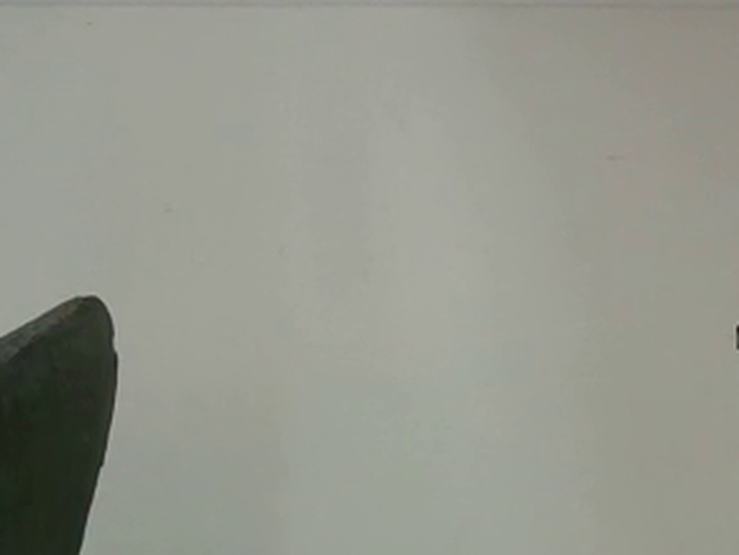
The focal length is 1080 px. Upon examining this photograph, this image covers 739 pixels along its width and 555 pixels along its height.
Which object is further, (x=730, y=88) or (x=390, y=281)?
(x=730, y=88)

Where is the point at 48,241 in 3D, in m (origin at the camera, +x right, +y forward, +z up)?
(-0.172, 0.596, 0.021)

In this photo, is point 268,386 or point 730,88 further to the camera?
point 730,88

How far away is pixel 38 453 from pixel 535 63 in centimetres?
64.3

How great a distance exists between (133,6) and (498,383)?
0.402m

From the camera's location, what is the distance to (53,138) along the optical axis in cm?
65.4

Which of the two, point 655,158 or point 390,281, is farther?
point 655,158

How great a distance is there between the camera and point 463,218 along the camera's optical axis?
61.5cm

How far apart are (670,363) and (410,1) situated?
1.168ft

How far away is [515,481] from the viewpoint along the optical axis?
0.495 metres

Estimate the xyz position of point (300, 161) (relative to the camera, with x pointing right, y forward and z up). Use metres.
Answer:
(-0.040, 0.646, 0.070)

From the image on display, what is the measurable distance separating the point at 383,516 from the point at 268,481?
54 mm

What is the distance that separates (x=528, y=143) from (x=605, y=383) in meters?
0.188

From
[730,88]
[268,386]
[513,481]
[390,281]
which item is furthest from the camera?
[730,88]

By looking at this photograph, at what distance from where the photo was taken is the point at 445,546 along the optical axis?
0.472 metres

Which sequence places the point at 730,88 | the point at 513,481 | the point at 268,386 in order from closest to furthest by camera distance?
1. the point at 513,481
2. the point at 268,386
3. the point at 730,88

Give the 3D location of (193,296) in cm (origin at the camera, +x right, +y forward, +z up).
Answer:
(-9.0, 56.9, -0.9)

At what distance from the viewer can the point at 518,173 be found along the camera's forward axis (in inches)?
25.39

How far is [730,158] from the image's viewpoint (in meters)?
0.662

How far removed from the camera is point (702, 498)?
0.492 m

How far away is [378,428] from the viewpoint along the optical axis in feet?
1.688

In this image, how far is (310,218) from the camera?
61.1 centimetres

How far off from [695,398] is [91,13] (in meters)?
0.481
